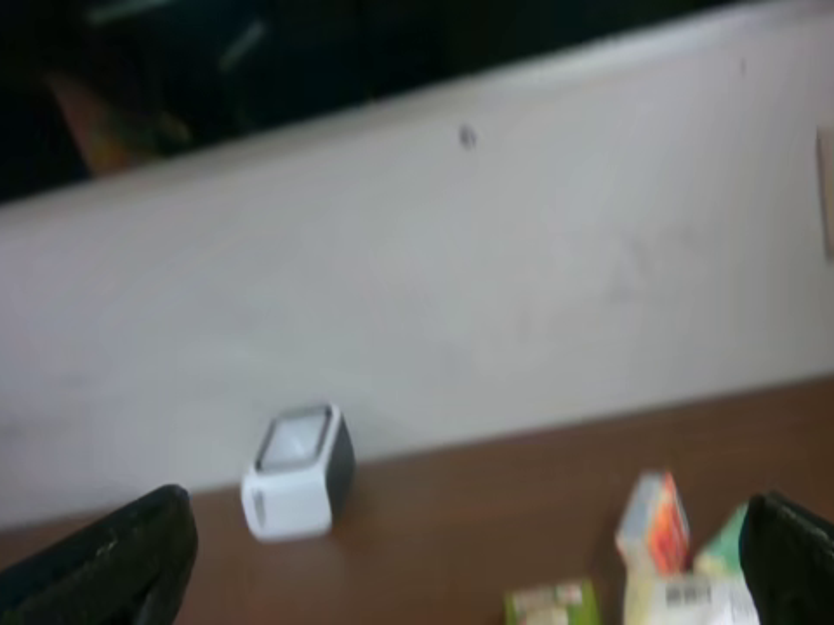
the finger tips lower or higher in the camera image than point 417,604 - Higher.
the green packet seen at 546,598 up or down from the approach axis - Down.
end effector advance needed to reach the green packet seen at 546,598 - 15.8cm.
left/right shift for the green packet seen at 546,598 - Right by 4.6cm.
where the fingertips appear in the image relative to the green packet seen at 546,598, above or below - Above.
